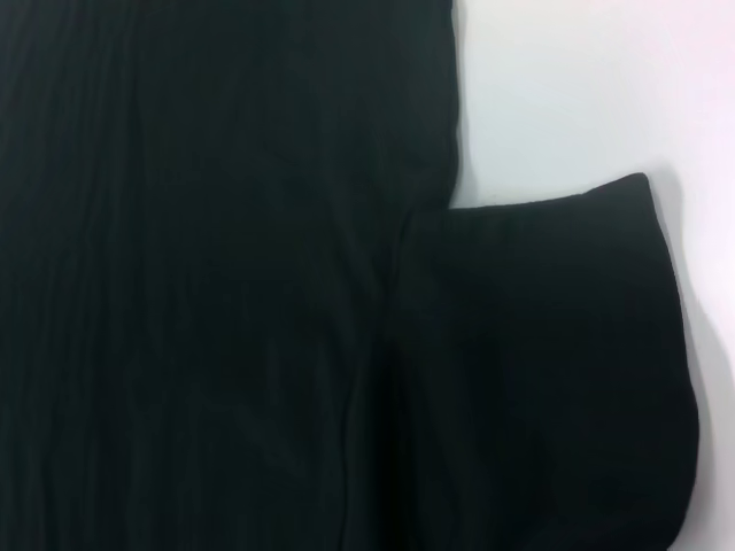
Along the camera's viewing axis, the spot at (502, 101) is 266 millimeters out.
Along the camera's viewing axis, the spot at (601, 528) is 211 millimeters out.
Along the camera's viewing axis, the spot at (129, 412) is 351 millimeters out.
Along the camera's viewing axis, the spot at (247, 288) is 324 millimeters out.
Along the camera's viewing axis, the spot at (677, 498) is 199 millimeters out.
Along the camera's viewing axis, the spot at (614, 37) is 244 millimeters out.
